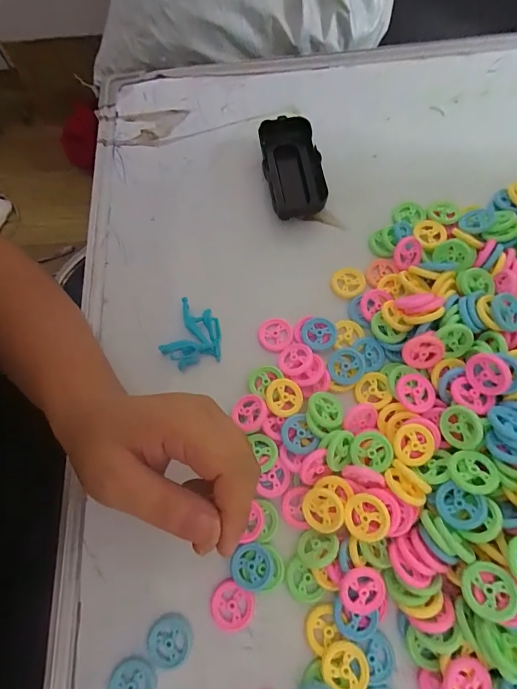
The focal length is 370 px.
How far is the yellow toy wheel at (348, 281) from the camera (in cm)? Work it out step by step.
Endpoints: (329, 283), (366, 283)
Real span ≈ 3.3 cm
Apparent span = 366 − 329 = 37 px
Depth = focal length × real span ÷ apparent span = 370 × 3.3 ÷ 37 = 33.0 cm
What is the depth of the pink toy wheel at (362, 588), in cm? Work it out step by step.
Endpoints: (362, 566), (362, 616)
Real span ≈ 3.2 cm
Apparent span = 616 − 566 = 50 px
Depth = focal length × real span ÷ apparent span = 370 × 3.2 ÷ 50 = 23.7 cm
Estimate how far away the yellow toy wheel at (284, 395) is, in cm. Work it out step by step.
Endpoints: (283, 377), (283, 418)
Real span ≈ 3.2 cm
Apparent span = 418 − 377 = 41 px
Depth = focal length × real span ÷ apparent span = 370 × 3.2 ÷ 41 = 28.9 cm
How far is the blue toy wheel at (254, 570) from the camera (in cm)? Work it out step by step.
Endpoints: (253, 542), (253, 591)
Real span ≈ 3.5 cm
Apparent span = 591 − 542 = 49 px
Depth = focal length × real span ÷ apparent span = 370 × 3.5 ÷ 49 = 26.4 cm
